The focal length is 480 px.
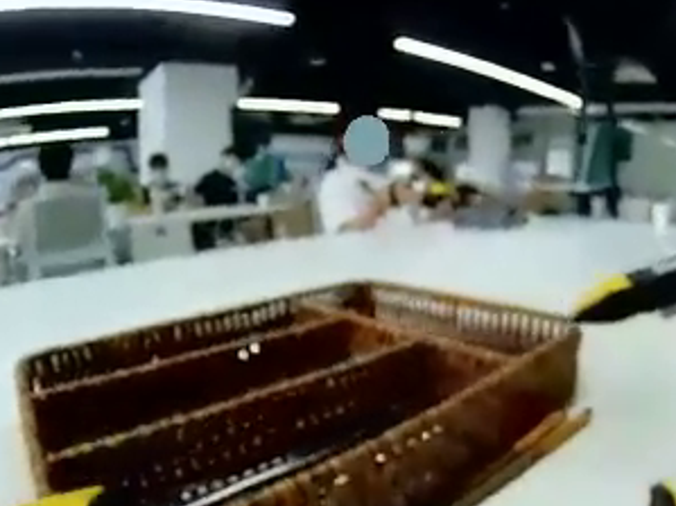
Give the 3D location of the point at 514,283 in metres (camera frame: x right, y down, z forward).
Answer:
(0.262, 0.043, 0.678)

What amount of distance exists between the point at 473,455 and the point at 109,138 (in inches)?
208.77

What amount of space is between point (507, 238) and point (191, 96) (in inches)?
145.65

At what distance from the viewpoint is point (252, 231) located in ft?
11.488

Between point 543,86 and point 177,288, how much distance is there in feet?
15.743

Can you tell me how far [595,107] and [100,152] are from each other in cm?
460.6

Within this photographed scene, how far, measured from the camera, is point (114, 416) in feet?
0.889

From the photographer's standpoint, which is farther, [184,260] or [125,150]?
[125,150]

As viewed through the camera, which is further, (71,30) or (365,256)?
(71,30)

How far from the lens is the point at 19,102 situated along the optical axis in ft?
13.493

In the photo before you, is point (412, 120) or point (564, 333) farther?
point (412, 120)

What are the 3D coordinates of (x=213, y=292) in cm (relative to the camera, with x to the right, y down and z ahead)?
(-18.9, 5.8, 70.8)

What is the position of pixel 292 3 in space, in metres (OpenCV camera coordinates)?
(-0.401, -2.144, 3.697)

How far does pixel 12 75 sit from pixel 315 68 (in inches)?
122.31

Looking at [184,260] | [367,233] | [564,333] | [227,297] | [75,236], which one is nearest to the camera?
[564,333]

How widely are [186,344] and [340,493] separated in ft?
0.828

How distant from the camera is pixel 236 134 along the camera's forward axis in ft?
13.983

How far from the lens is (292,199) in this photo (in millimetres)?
3578

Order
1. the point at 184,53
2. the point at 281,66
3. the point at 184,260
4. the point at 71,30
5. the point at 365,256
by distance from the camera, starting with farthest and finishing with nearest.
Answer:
the point at 281,66 > the point at 184,53 > the point at 71,30 > the point at 184,260 > the point at 365,256

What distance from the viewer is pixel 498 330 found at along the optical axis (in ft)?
1.260

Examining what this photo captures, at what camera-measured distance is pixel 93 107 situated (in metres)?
4.578

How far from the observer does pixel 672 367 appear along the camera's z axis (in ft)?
1.103

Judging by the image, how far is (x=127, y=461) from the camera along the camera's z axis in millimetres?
199
